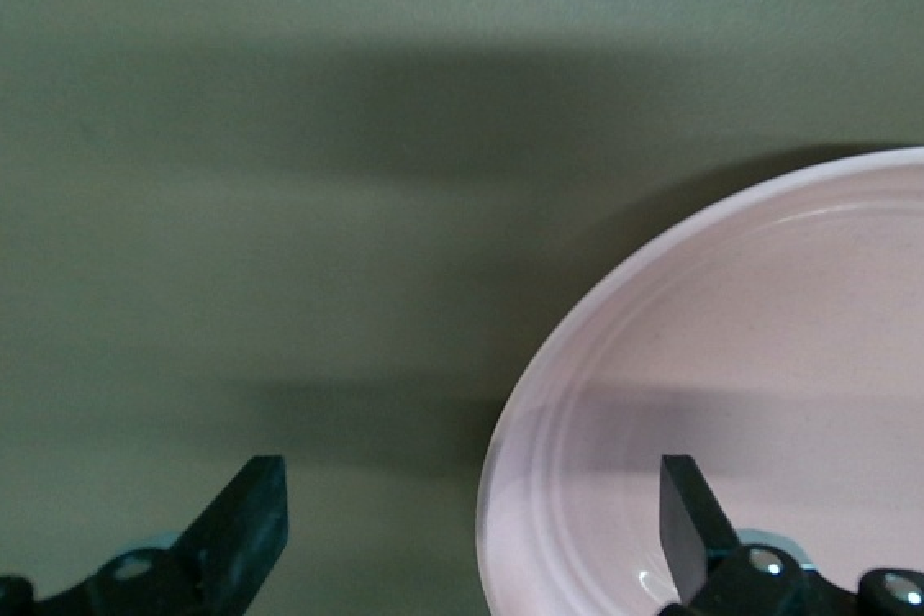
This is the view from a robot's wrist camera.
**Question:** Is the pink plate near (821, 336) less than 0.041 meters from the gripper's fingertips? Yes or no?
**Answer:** No

